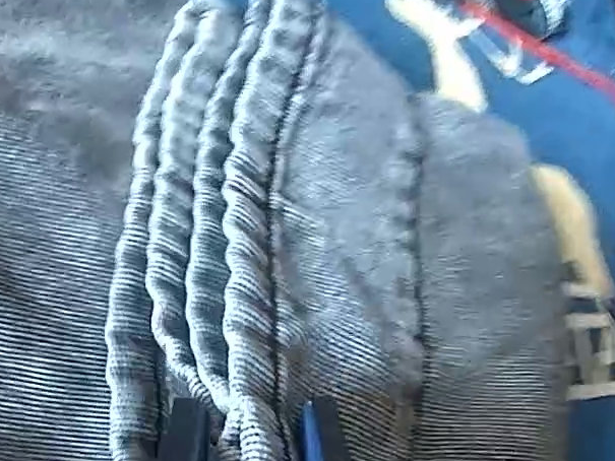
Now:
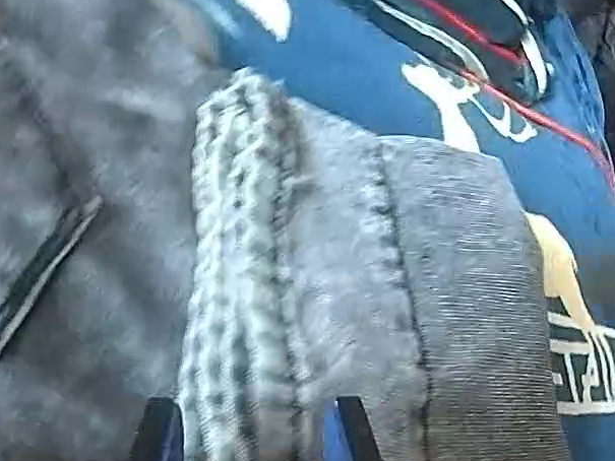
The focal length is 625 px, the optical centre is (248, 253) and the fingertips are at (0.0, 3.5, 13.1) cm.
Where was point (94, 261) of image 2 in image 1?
out of view
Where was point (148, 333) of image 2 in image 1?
[26, 337]
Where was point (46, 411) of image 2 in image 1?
out of view
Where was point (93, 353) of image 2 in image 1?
out of view
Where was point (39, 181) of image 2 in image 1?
out of view
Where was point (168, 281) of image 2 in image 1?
[57, 268]
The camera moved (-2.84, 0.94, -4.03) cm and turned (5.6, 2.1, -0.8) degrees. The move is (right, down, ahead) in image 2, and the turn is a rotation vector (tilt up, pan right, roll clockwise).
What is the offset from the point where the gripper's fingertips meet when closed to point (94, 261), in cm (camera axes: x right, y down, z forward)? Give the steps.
Match in image 1: out of view, so can't triangulate
Depth ~ 15.8 cm
Right of the camera = (x - centre x) * depth / focal length = (94 - 248) * 15.8 / 625 = -3.9 cm
Down from the camera = (y - centre y) * depth / focal length = (261 - 253) * 15.8 / 625 = 0.2 cm
Offset = (right, down, depth) - fingertips = (-3.9, 0.2, 15.8) - (0.0, 3.5, 13.1) = (-3.9, -3.3, 2.7) cm
Between the fingers? no
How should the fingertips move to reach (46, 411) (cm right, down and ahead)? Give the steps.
Match in image 1: out of view, so can't triangulate
Depth ~ 13.2 cm
Right of the camera ~ -4.5 cm
Down from the camera ~ 3.6 cm
Offset = (right, down, depth) - fingertips = (-4.5, 3.6, 13.2) - (0.0, 3.5, 13.1) = (-4.5, 0.1, 0.1) cm
Between the fingers? maybe
